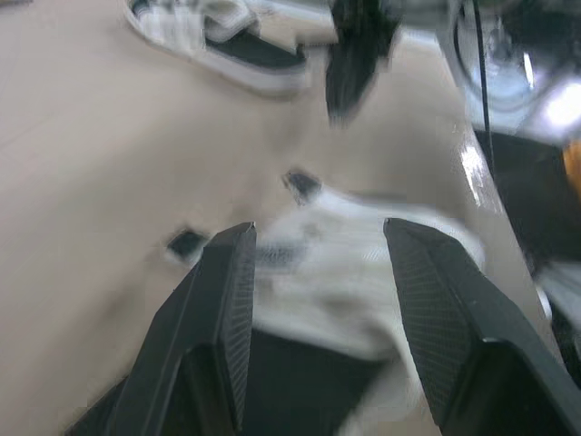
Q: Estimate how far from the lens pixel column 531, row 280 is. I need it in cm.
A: 24.3 cm
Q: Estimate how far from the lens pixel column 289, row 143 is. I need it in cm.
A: 32.8 cm
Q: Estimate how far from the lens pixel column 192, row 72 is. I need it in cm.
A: 42.6 cm
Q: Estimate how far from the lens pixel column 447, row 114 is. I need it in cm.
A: 42.9 cm
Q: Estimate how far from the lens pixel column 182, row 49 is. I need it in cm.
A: 37.1 cm
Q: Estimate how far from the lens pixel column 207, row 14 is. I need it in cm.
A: 36.5 cm
